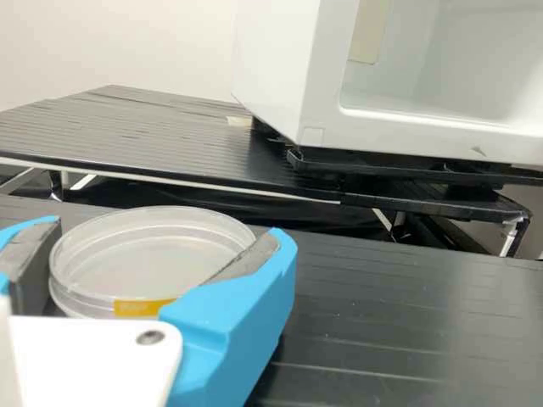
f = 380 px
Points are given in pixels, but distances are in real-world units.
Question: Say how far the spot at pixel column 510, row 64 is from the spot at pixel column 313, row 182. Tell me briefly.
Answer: Estimated: 29.7 cm.

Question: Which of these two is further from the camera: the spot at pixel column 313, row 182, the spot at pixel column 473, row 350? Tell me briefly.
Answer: It would be the spot at pixel column 313, row 182.

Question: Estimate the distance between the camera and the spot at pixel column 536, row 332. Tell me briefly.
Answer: Roughly 19.5 cm from the viewpoint.

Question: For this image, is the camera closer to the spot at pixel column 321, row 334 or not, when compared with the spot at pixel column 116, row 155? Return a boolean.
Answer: True

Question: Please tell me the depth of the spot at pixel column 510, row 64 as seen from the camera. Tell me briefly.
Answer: About 46.1 cm.

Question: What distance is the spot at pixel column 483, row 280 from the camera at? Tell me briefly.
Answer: Approximately 23.7 cm.

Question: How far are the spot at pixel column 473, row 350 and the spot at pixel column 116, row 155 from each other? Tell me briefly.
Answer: I'd say 32.6 cm.

